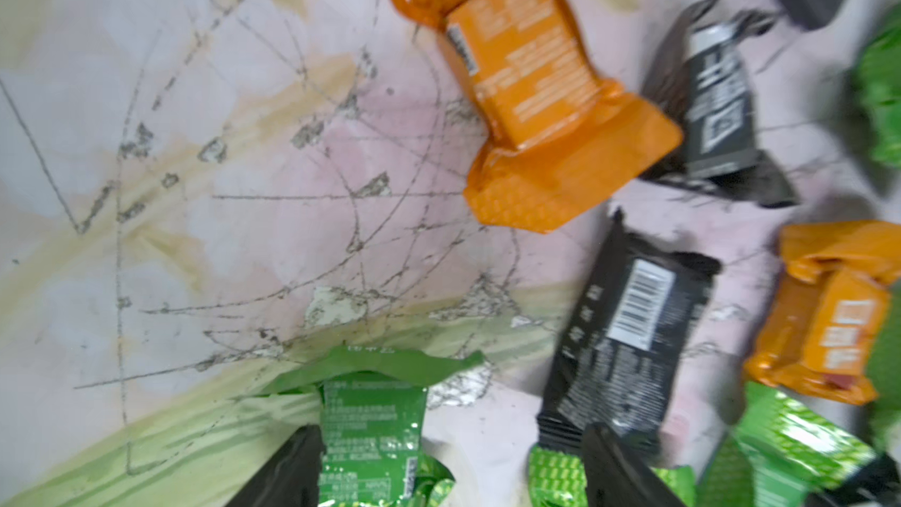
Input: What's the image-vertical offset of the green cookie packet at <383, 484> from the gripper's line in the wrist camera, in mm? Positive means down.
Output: 27
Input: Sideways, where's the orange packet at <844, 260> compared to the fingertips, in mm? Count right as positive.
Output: 151
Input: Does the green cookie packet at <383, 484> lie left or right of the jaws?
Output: left
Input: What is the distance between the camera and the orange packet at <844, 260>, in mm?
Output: 138
